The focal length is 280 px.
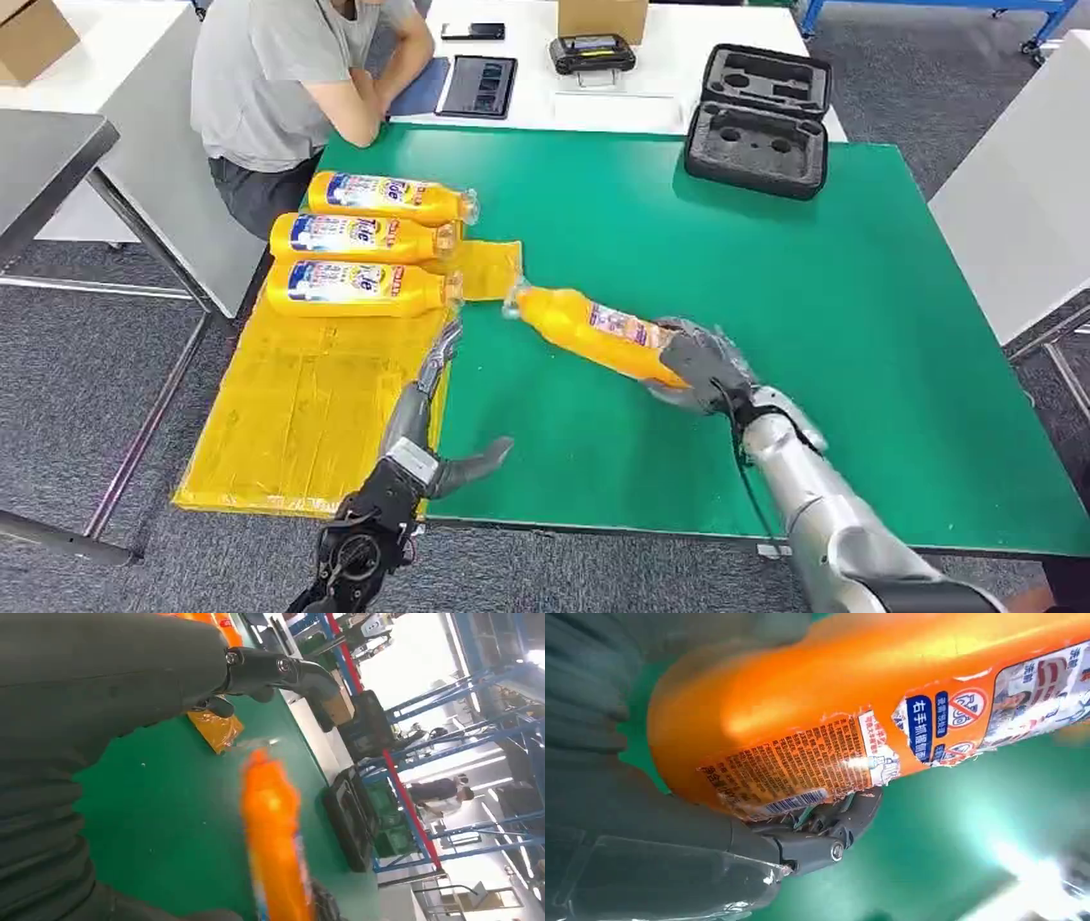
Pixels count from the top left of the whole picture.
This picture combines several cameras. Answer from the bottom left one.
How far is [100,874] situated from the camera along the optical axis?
253mm

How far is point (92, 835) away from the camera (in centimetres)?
25.9

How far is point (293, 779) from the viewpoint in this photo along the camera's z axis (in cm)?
70.0

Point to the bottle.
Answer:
(272, 831)
